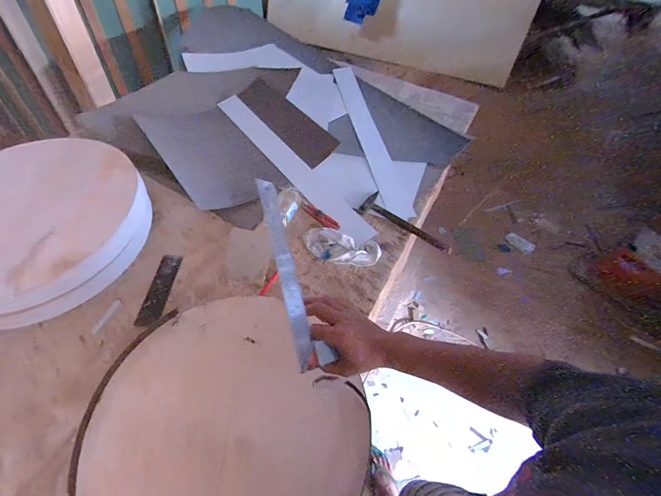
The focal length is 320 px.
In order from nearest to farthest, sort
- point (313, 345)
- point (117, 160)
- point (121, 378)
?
point (313, 345), point (121, 378), point (117, 160)

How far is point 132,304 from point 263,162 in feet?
1.751

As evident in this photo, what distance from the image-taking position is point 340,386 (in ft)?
1.953

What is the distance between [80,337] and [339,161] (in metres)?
0.876

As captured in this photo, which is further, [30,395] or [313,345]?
[30,395]

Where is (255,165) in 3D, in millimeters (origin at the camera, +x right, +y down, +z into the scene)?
(-231, -255, 1001)

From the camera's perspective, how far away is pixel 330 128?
3.807 ft

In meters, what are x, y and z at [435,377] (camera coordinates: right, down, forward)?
(0.156, 0.192, 0.482)

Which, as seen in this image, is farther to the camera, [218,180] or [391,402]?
[391,402]

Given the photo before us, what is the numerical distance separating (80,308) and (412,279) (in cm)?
129.7

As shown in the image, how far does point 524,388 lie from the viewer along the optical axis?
43.0cm

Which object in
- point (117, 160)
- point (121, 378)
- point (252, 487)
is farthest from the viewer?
point (117, 160)

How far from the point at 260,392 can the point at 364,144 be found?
2.708ft

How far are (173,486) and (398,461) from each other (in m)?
0.962

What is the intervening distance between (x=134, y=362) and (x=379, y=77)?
1.191 meters

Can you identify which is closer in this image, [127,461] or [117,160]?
[127,461]

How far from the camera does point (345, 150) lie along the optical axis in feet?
3.669

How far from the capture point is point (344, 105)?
3.930 ft

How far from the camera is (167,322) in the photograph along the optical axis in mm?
671

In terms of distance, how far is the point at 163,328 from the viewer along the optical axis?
664 millimetres

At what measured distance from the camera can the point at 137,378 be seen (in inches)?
24.00

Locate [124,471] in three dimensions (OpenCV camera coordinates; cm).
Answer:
(-33.7, 36.6, 53.2)

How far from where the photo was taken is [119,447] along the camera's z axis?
0.551m
